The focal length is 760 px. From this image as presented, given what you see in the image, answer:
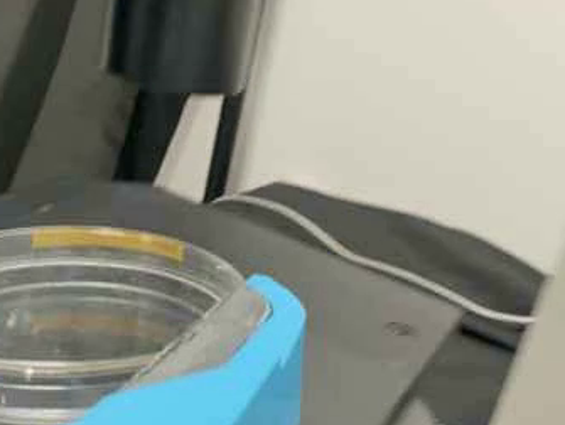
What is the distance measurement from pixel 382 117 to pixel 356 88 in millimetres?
52

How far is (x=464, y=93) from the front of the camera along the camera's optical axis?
0.943m

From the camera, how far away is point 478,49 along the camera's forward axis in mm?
926

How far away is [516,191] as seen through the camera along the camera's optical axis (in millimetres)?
937

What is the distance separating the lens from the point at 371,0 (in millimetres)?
980

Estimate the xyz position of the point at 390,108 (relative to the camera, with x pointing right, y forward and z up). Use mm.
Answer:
(140, 990, 134)

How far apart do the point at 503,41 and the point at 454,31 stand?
6.0cm

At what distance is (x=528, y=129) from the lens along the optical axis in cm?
91.6

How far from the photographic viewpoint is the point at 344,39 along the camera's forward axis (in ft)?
3.305

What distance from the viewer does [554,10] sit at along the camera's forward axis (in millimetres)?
880

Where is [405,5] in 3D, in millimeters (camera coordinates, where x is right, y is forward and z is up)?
(154, 958, 258)

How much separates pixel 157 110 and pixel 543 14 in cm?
59.1

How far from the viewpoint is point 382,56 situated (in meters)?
0.984

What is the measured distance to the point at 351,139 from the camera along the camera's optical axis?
1.023 metres

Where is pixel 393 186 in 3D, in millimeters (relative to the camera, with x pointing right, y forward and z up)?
(147, 1009, 35)

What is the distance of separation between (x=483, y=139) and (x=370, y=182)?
0.160 meters
